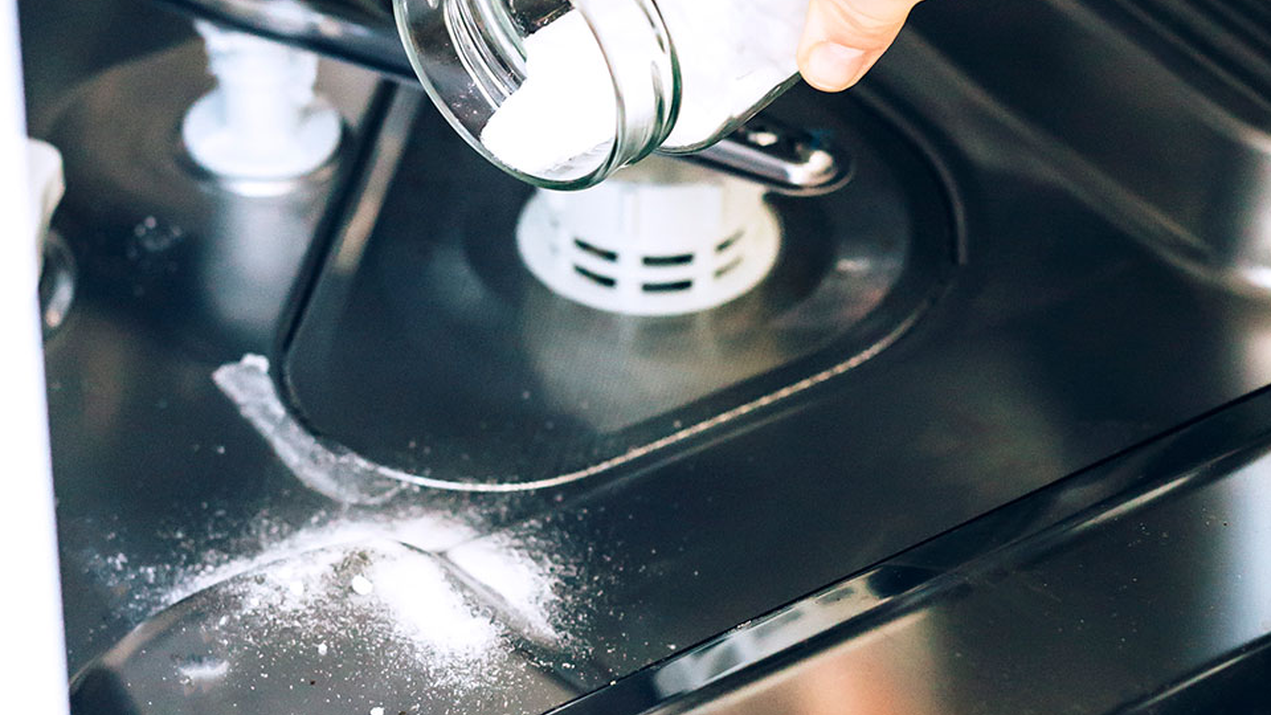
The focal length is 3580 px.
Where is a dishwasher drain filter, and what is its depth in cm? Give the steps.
Pixel: (652, 240)
Opposite edges: (515, 241), (777, 237)
Span in the image = √((777 - 515)² + (241 - 237)²) = 262 px
Actual span ≈ 7.4 cm
Depth = focal length · actual span / span in the image = 3580 · 7.4 / 262 = 101.1 cm
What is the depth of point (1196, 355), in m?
0.981
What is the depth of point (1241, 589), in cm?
83.2
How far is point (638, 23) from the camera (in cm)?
79.8
